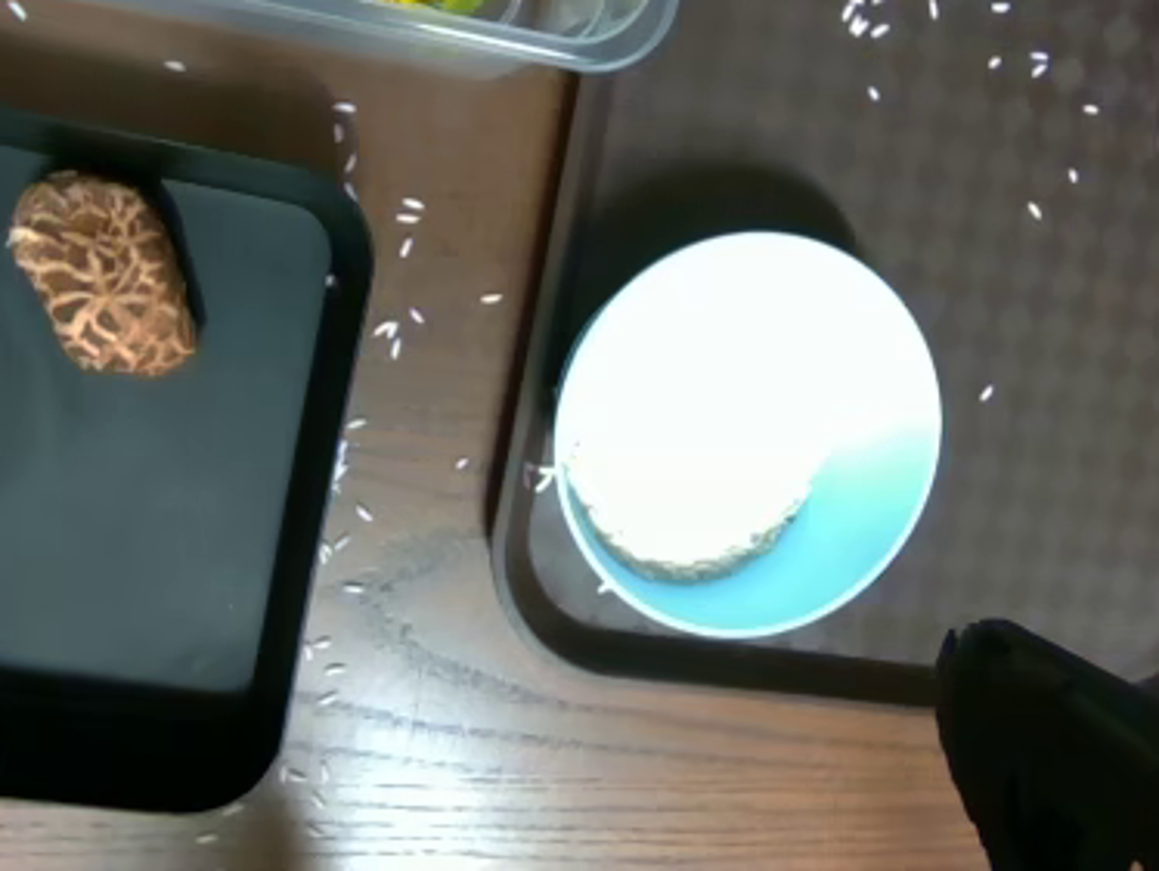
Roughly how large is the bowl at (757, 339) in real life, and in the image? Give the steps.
Real span ≈ 12.0 cm
Edges: (746, 234), (746, 636)
Apparent span = 636 - 234 = 402 px
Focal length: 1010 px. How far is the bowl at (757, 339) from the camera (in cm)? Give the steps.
Depth = focal length · real span / apparent span = 1010 · 12.0 / 402 = 30.1 cm
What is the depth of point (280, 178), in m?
0.29
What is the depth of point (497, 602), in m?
0.34
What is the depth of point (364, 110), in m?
0.31
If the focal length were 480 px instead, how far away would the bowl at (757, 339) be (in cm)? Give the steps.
Depth = focal length · real span / apparent span = 480 · 12.0 / 402 = 14.3 cm
